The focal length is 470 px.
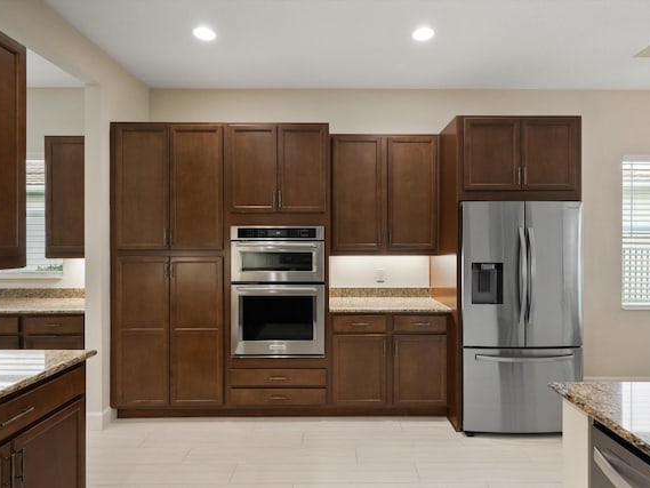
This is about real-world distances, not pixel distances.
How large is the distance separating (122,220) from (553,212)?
329cm

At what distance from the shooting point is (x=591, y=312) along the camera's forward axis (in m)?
4.41

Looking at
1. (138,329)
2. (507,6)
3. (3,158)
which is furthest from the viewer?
(138,329)

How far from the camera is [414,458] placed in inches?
122

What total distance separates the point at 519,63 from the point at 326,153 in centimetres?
173

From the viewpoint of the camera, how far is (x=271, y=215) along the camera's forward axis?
12.5 ft

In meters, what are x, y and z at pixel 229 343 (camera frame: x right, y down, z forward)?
(-0.77, 0.79, 3.79)

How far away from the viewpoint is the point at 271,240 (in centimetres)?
378

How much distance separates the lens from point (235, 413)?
387 cm

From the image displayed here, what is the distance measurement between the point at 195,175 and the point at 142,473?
2143mm

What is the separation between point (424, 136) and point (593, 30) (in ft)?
4.62

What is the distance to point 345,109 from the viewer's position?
4442 mm

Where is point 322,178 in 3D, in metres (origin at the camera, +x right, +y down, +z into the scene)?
(-0.02, -0.52, 3.79)

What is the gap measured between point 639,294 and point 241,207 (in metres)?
3.79

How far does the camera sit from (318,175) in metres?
3.79

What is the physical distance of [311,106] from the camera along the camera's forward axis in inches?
175

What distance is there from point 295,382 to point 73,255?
211 cm

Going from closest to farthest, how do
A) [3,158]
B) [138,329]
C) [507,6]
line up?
[3,158]
[507,6]
[138,329]

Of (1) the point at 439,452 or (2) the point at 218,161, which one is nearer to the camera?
(1) the point at 439,452

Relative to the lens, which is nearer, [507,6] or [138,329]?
[507,6]

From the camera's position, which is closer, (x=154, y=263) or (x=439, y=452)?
(x=439, y=452)

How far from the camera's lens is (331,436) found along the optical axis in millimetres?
3490

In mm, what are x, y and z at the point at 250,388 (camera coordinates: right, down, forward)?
(-592, 1150, 3788)
